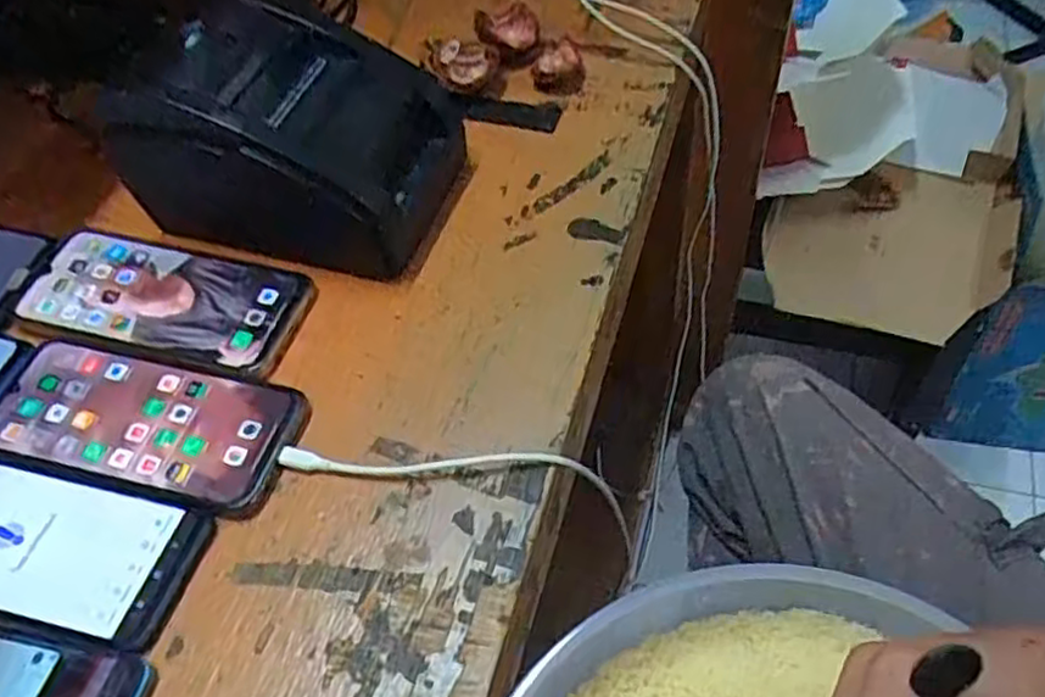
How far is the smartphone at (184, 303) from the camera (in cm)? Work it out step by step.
Opposite edges: (34, 279), (295, 331)
Real size parallel to the image plane ≈ 16.3 cm
Apparent size = sqrt((295 - 34)^2 + (331 - 279)^2) = 266 px
Focal length ≈ 800 px
Depth = focal length * real size / apparent size = 800 * 16.3 / 266 = 49.0 cm
